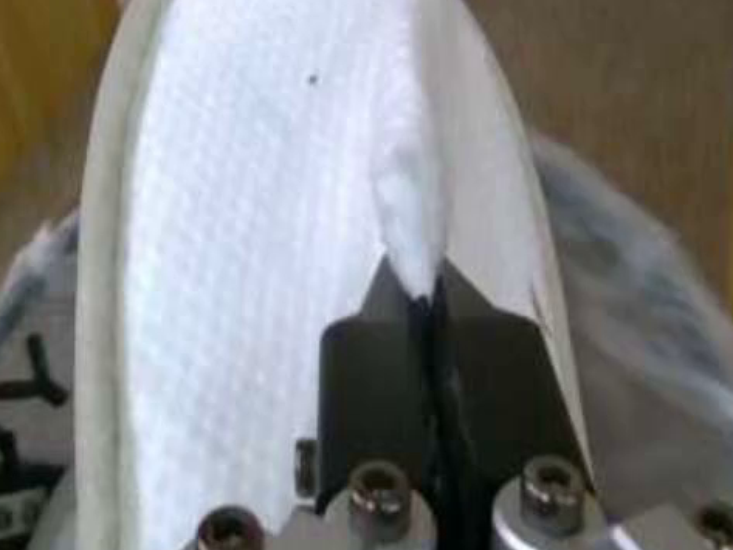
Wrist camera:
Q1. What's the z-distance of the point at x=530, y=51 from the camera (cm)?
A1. 72.6

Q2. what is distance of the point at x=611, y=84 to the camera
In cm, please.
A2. 69.4

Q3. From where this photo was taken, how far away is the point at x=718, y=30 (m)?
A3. 0.723

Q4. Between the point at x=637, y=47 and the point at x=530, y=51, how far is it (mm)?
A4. 99

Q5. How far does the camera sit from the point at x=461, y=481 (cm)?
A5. 10.3

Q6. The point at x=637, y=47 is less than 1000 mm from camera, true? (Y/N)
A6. Y

